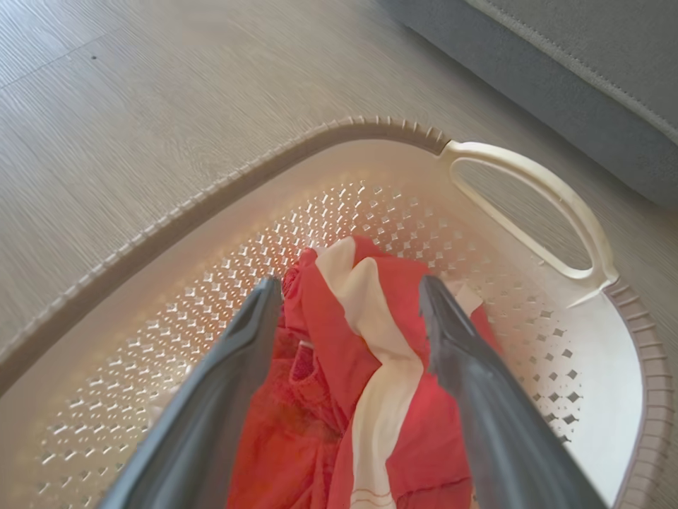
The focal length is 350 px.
What depth would a depth sensor at the camera report for the surface at (234,83)?
Answer:
39.4cm
What is the direct line distance between the surface at (332,198) and the surface at (319,292)?
Answer:
6.3cm
Given the surface at (269,404) and the surface at (556,250), return the one closer to the camera.
Answer:
the surface at (269,404)
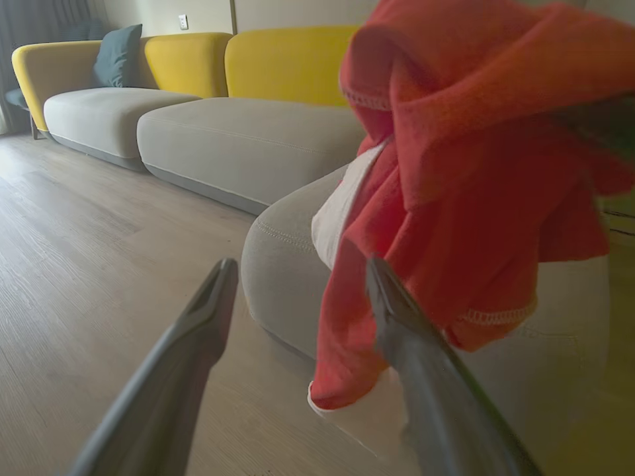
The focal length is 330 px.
What depth would a depth sensor at the camera report for the surface at (281,116)?
Answer:
118.4cm
What is the direct line distance between the surface at (281,116) and the surface at (38,108)?
Answer:
208.3cm
Given the surface at (2,262) and the surface at (284,354), return the one closer to the camera.
Answer:
the surface at (284,354)
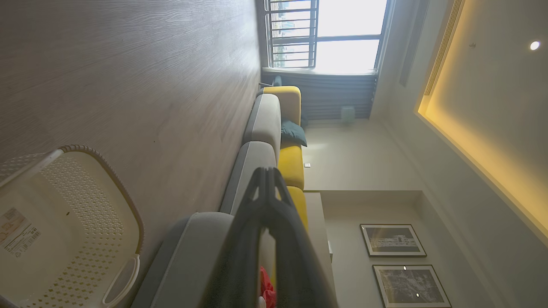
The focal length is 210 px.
What depth would a depth sensor at the camera report for the surface at (498,35)?
Answer:
216.4cm
What is the direct line distance between the surface at (162,245) and the surface at (411,79)?
Answer:
397.5cm
Given the surface at (151,191) and the surface at (62,101), return the one closer to the camera.
Answer:
the surface at (62,101)
